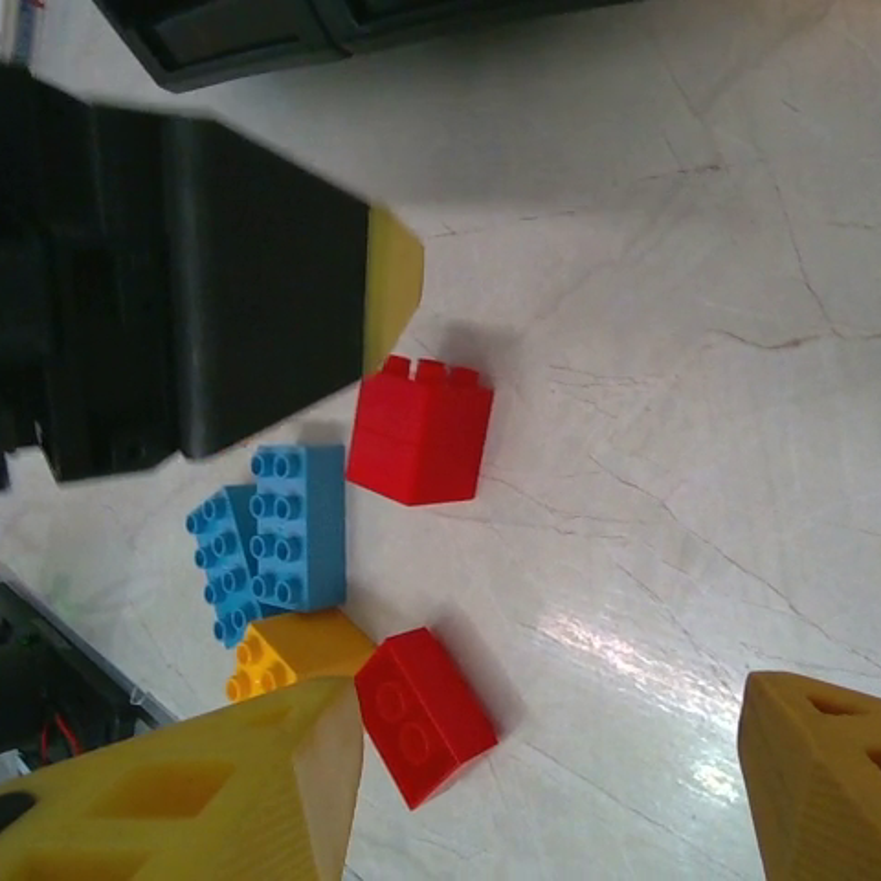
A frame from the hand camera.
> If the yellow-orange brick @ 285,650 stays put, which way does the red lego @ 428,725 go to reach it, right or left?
Left.
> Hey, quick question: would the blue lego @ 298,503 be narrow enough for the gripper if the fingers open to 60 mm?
Yes.
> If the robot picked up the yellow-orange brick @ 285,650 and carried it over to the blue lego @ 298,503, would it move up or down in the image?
Up.
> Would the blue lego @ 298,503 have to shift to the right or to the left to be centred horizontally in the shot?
Right.
